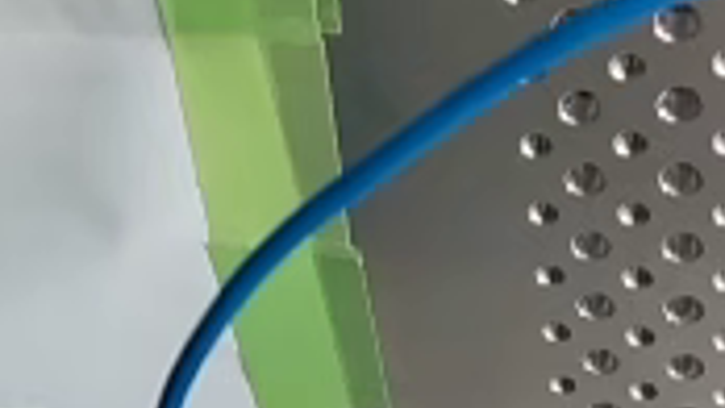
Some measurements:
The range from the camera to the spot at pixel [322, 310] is 35.1 centimeters.
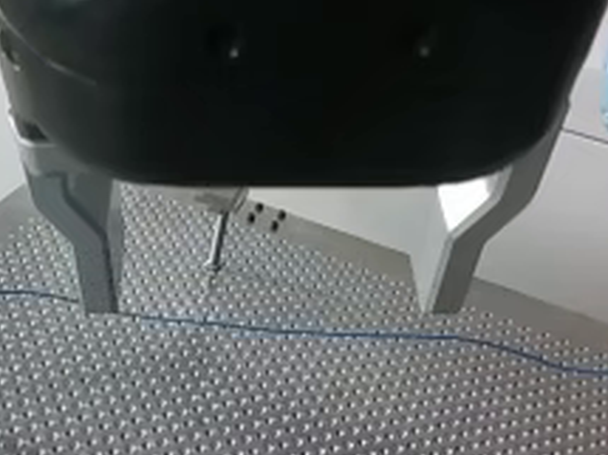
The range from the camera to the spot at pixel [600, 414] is 85.9 centimeters.
